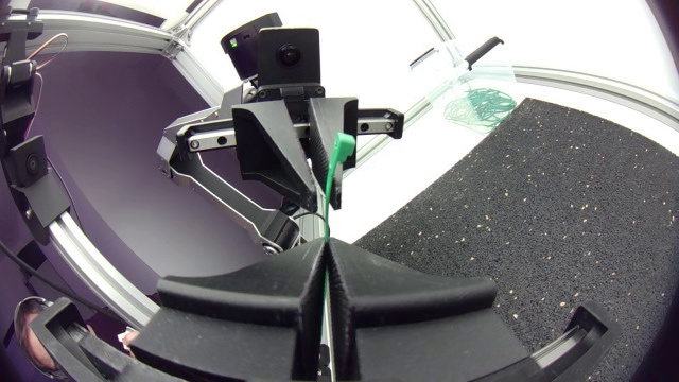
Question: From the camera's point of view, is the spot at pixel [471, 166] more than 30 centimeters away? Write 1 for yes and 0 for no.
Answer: 1

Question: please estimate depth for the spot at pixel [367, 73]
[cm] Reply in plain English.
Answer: The spot at pixel [367, 73] sits about 73.2 centimeters away.

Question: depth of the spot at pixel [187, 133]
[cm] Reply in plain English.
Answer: It's about 14.1 centimeters away.

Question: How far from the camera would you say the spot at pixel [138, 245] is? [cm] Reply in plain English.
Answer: That's 106.7 centimeters.

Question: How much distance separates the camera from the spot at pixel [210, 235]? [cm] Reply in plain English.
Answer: Roughly 167.8 centimeters from the viewpoint.

